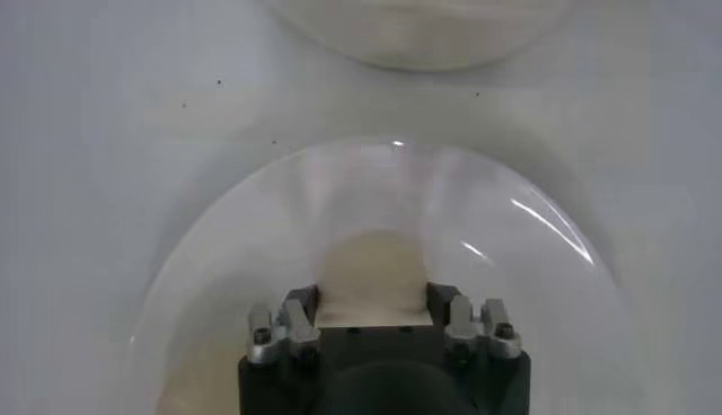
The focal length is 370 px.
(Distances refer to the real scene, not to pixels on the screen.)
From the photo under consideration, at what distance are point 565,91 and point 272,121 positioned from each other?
0.22m

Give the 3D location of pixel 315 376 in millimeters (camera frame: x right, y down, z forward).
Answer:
(-18, 61, 139)

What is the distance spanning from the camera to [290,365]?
146 mm

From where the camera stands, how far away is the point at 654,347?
0.26 m

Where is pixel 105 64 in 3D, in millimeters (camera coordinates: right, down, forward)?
(-189, -109, 269)

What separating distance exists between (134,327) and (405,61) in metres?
0.26

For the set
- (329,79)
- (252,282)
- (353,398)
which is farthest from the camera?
(329,79)

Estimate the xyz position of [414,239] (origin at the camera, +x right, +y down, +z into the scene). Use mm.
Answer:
(35, 18, 256)

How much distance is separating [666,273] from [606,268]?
0.04 metres

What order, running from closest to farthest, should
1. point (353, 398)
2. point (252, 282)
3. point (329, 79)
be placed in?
1. point (353, 398)
2. point (252, 282)
3. point (329, 79)

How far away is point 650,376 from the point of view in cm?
25.9

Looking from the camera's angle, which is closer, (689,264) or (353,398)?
(353,398)

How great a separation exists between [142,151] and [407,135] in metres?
0.19

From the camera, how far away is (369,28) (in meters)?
0.27

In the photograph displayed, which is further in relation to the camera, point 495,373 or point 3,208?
point 3,208

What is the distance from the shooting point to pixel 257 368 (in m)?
0.14

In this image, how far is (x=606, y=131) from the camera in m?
0.28

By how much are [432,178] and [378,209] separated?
0.139 ft

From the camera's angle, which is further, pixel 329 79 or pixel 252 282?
pixel 329 79

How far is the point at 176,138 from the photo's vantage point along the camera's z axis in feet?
0.87

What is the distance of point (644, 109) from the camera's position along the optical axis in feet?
0.93

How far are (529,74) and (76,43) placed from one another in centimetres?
33.8

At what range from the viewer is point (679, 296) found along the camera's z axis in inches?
10.50
